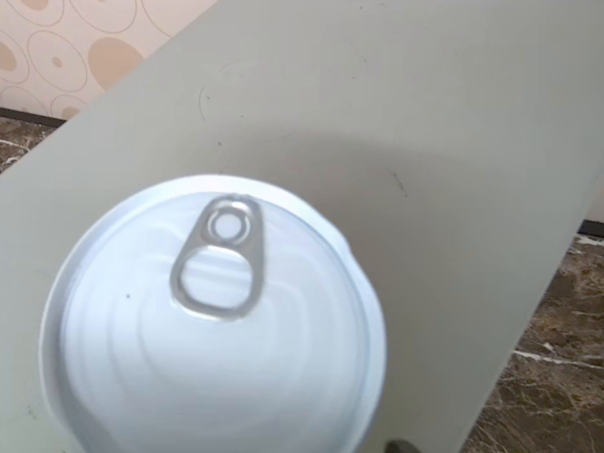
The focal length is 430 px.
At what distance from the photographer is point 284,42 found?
246 millimetres

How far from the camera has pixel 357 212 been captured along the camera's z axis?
0.19 m

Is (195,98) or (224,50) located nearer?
(195,98)

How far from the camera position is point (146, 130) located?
8.07 inches

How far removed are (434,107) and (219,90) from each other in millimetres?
102

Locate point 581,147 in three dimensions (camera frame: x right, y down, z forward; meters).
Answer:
(0.109, -0.031, 0.220)

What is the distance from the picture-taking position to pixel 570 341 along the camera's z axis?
570mm

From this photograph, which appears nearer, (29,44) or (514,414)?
(514,414)

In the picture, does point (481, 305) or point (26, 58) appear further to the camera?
point (26, 58)

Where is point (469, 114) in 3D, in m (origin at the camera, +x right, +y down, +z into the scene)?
(0.071, -0.048, 0.226)

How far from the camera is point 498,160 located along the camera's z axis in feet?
0.70

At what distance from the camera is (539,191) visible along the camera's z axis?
20.5 centimetres

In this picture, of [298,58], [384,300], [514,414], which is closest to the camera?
[384,300]

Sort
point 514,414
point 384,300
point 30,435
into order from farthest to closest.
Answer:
point 514,414, point 384,300, point 30,435

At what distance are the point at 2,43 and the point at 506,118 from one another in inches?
27.91

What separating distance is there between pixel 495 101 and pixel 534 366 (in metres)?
0.40

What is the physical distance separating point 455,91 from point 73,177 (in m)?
0.19

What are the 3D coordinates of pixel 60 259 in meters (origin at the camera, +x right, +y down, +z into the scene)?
(-0.101, 0.013, 0.162)

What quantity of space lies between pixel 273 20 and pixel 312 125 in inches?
3.23

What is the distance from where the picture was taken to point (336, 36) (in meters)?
0.25

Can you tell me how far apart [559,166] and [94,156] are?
0.20 meters

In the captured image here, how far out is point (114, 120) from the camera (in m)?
0.21

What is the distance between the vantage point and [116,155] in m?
0.20
